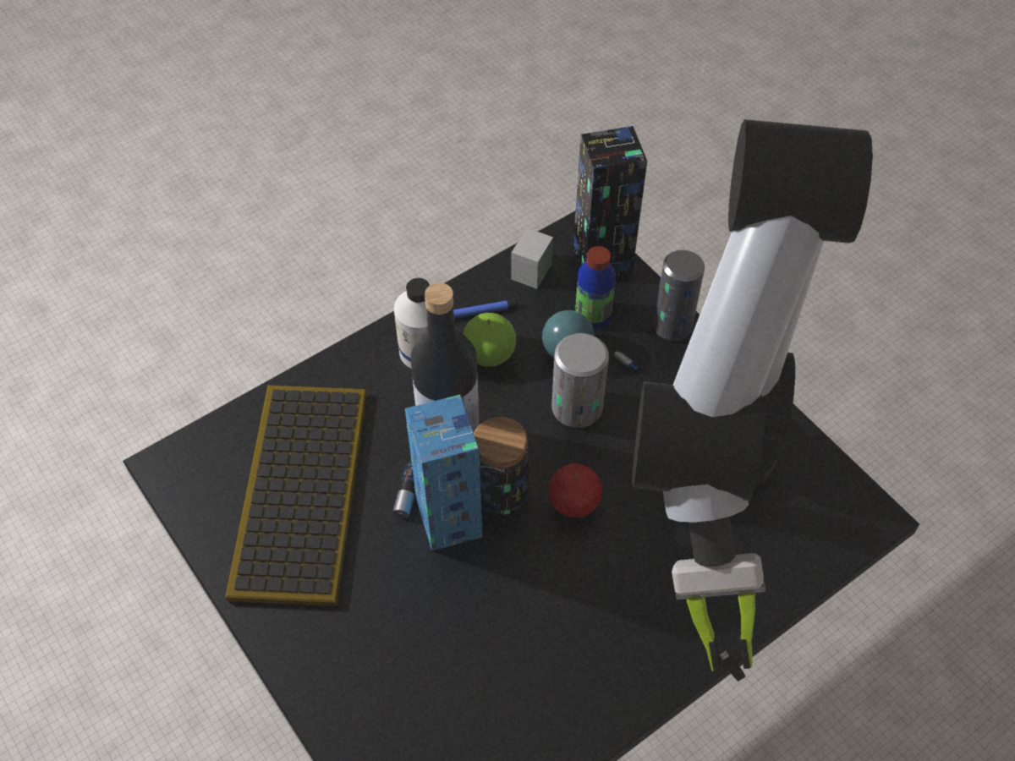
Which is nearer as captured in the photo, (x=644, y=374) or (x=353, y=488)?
(x=353, y=488)

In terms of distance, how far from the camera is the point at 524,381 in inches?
62.03

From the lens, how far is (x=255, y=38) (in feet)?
10.67

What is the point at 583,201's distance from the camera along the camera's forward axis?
1591 mm

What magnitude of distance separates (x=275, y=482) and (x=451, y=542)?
0.762 feet

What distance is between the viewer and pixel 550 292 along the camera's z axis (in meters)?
1.66

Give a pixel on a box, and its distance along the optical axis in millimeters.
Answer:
(610, 195), 1542 millimeters

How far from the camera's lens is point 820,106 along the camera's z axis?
121.87 inches

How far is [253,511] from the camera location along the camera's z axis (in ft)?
4.74

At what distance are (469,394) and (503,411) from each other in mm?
166

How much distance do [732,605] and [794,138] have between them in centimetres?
57.5

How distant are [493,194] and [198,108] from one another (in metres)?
0.83

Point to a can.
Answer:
(579, 380)

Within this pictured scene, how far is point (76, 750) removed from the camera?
213.3 centimetres

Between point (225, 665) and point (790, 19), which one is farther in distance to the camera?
point (790, 19)

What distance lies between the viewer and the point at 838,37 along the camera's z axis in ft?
10.68

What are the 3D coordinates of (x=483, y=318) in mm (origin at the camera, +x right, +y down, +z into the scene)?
(-31, -81, 1556)

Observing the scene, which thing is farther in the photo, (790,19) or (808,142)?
(790,19)

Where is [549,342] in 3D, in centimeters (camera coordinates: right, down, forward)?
(5.5, -5.0, 155.4)
